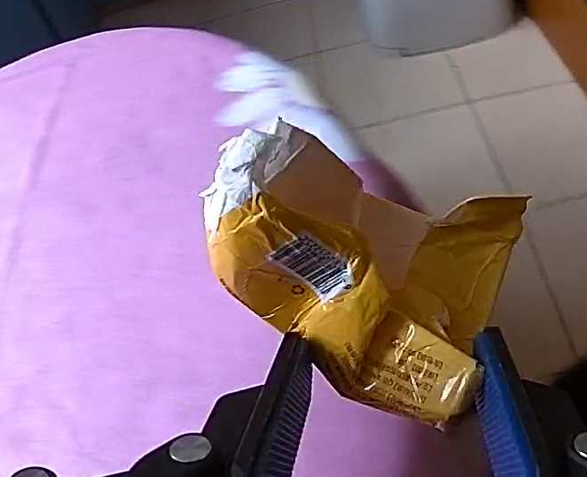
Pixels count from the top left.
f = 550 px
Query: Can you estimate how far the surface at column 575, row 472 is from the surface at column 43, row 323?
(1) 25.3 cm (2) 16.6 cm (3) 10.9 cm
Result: (1) 25.3 cm
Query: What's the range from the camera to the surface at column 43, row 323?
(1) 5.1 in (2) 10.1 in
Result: (2) 10.1 in
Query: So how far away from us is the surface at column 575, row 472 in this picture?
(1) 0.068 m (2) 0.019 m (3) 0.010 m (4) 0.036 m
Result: (1) 0.068 m
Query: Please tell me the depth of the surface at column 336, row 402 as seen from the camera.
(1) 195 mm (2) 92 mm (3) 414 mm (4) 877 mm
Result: (1) 195 mm
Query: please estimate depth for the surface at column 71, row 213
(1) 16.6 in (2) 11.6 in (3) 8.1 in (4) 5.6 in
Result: (2) 11.6 in
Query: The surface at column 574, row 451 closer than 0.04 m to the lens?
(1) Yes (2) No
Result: (2) No
